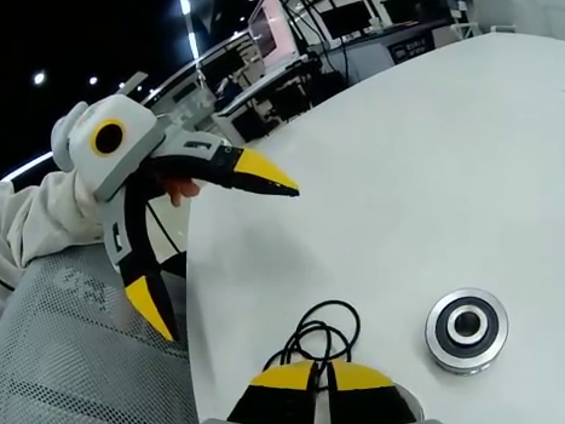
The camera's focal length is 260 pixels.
Q1. the free wheel at pixel (467, 331) vs the spot at (232, 270), which is further away
A1. the spot at (232, 270)

Q2. the spot at (251, 129) vs the spot at (240, 345), which is further away
A2. the spot at (251, 129)

Q3. the spot at (453, 218) vs the spot at (234, 321), which is further away
A3. the spot at (234, 321)

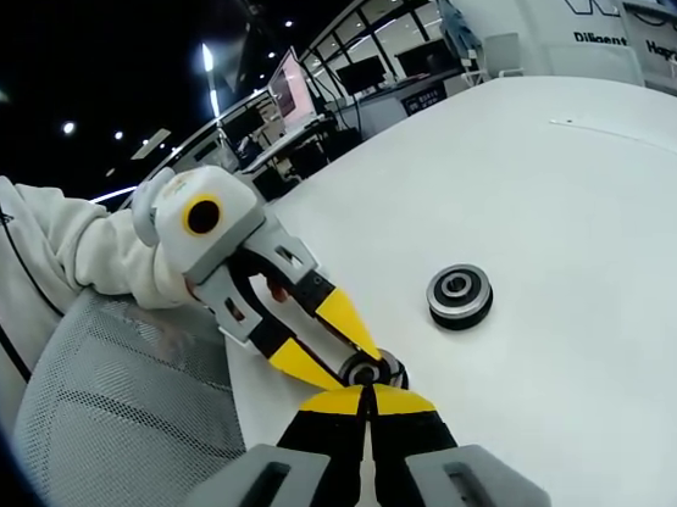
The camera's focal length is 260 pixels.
Q4. the wheel at pixel (367, 369) vs the spot at (340, 209), which is further away
A4. the spot at (340, 209)

Q5. the spot at (193, 90) vs the spot at (443, 346), which is further away
A5. the spot at (193, 90)

Q6. the spot at (222, 414) vs the spot at (192, 105), which is further away
A6. the spot at (192, 105)

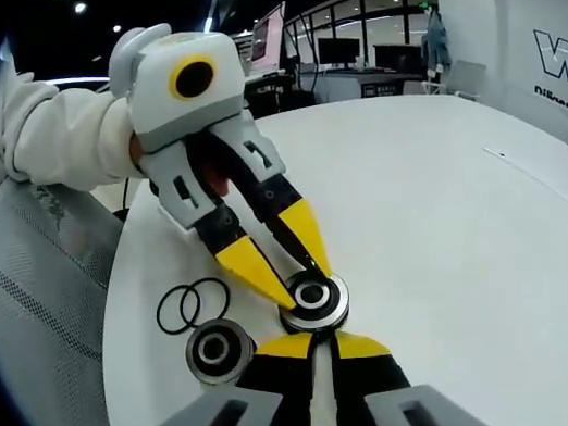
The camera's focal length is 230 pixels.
Q7. the spot at (213, 136) vs the spot at (171, 75), which is further away
A7. the spot at (213, 136)

Q8. the spot at (243, 310) vs the spot at (411, 370), which is further away
A8. the spot at (243, 310)

Q9. the spot at (399, 60) vs the spot at (323, 387), which is further away
A9. the spot at (399, 60)

